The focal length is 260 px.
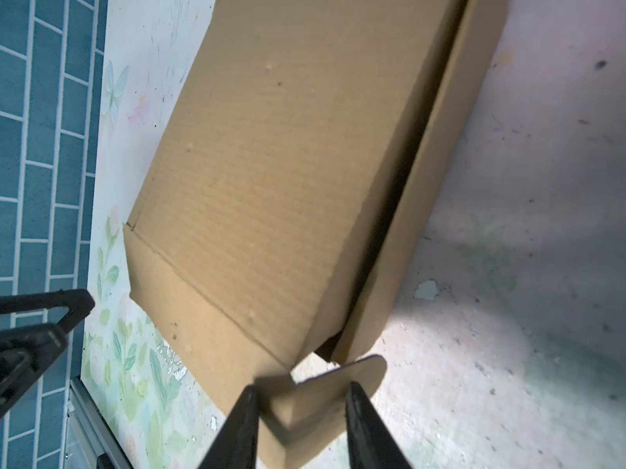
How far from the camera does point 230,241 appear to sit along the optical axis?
0.108 m

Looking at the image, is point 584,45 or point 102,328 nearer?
point 584,45

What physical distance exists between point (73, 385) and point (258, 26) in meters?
0.690

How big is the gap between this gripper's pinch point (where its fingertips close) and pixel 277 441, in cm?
1.5

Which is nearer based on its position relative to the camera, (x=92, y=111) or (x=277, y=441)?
(x=277, y=441)

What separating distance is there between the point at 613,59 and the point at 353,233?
121 millimetres

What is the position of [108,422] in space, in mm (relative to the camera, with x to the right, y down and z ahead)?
(-320, 275, 383)

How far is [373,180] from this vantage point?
8.5 cm

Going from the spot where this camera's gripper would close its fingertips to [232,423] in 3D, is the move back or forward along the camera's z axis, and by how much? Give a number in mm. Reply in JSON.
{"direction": "back", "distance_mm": 20}

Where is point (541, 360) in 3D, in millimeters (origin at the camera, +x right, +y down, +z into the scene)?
(95, 50, 115)

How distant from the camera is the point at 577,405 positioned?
0.353ft

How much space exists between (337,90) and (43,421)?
76.4cm

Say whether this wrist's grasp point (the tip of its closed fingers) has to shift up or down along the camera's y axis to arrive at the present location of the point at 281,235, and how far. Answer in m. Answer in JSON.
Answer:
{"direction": "up", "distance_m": 0.054}

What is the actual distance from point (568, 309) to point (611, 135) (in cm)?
6.5

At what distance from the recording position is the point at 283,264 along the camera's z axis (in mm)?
93

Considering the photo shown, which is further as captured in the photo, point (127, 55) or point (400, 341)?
point (127, 55)

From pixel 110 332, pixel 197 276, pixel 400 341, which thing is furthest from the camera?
pixel 110 332

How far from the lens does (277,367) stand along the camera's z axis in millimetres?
85

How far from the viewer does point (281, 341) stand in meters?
0.086

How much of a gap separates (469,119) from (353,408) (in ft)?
0.434

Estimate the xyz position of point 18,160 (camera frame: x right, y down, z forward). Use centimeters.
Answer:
(-49.7, -11.8, 42.3)

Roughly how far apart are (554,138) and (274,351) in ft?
0.455

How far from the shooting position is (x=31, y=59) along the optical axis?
16.86 inches

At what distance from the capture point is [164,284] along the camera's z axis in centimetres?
13.4

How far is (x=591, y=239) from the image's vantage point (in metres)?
0.110

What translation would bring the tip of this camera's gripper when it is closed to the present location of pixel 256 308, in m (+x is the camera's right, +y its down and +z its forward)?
(-0.014, -0.029, 0.002)

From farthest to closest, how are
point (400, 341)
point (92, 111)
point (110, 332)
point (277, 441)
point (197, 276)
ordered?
point (92, 111)
point (110, 332)
point (400, 341)
point (197, 276)
point (277, 441)
